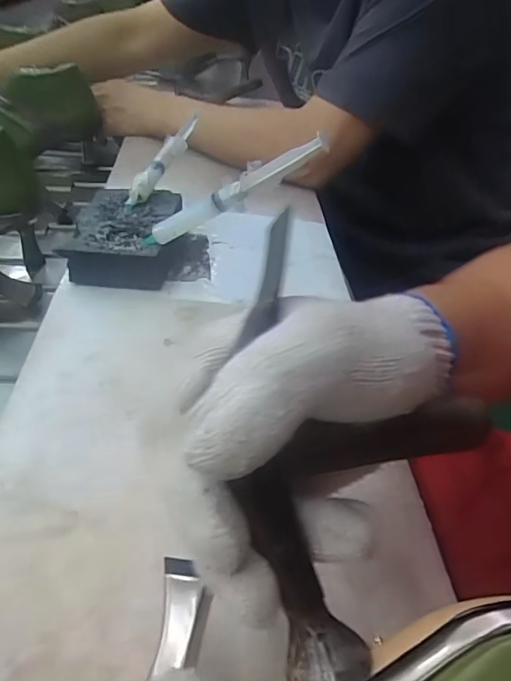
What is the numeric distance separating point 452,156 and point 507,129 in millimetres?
89

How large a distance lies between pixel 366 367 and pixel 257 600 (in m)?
0.081

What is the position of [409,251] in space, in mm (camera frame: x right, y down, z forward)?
(244, -142, 795)

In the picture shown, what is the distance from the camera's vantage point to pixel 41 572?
238 millimetres

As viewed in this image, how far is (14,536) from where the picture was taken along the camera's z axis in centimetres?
25.0

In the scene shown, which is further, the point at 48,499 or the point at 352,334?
the point at 48,499

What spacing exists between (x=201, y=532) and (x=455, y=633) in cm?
9.5

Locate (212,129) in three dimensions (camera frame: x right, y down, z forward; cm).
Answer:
(-4.7, -23.2, 54.9)

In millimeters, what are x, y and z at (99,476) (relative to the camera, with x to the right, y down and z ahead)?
(-87, 76, 280)

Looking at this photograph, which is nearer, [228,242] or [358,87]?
[228,242]

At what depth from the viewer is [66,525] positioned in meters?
0.256

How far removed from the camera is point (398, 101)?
552mm

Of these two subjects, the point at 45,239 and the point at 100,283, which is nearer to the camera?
the point at 100,283

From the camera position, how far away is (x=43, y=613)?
0.736ft

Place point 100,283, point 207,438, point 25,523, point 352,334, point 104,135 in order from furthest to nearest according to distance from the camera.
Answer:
point 104,135
point 100,283
point 25,523
point 352,334
point 207,438

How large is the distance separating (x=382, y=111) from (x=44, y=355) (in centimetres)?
43.9

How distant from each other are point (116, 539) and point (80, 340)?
6.25 inches

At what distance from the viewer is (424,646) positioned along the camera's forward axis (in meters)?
0.169

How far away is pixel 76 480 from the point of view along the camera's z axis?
277 mm

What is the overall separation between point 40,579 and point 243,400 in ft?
0.536

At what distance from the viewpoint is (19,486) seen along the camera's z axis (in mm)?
272

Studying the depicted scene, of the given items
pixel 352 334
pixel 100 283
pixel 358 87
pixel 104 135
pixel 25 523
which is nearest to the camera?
pixel 352 334

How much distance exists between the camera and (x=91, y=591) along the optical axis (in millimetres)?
233
